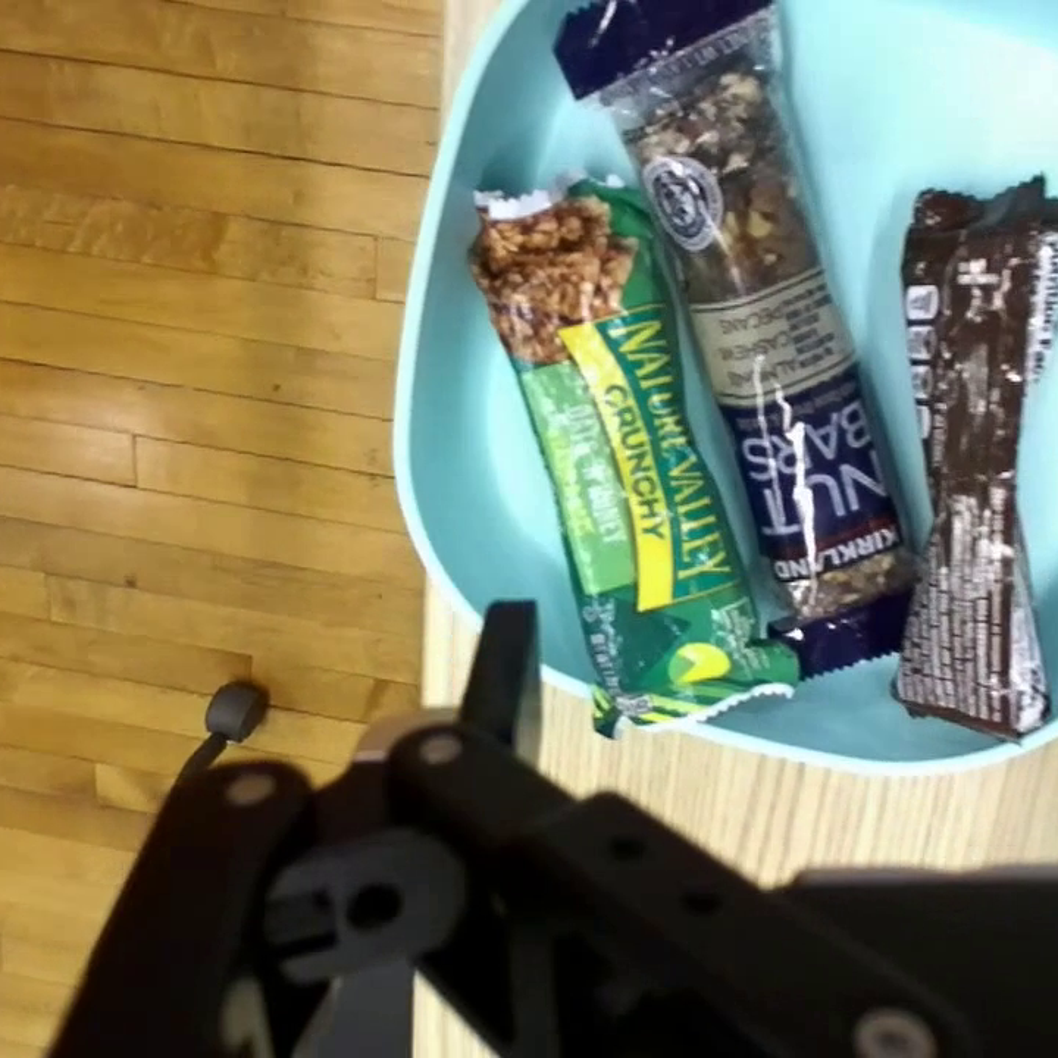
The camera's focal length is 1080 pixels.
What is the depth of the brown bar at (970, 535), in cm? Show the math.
True span ≈ 11.8 cm
Edge pixels: (957, 724), (996, 193)
Apparent span = √((996 − 957)² + (724 − 193)²) = 532 px
Distance = focal length × true span ÷ apparent span = 1080 × 11.8 ÷ 532 = 24.0 cm
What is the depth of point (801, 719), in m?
0.28
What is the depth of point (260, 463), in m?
1.18
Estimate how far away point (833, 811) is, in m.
0.31
